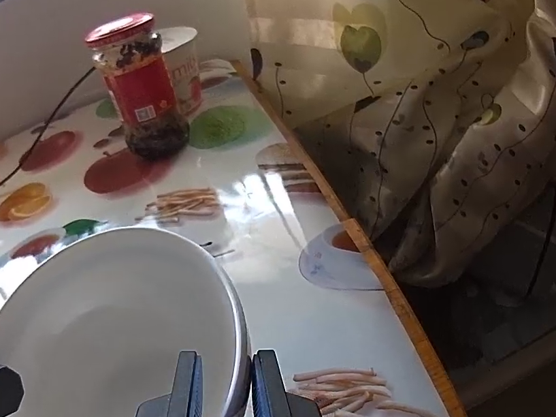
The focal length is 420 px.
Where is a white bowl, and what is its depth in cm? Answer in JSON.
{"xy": [94, 334], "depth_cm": 16.7}
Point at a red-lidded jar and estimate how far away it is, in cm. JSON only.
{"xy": [124, 45], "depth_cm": 31.8}
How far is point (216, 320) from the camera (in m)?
0.139
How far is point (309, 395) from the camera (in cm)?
20.1
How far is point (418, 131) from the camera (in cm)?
39.8
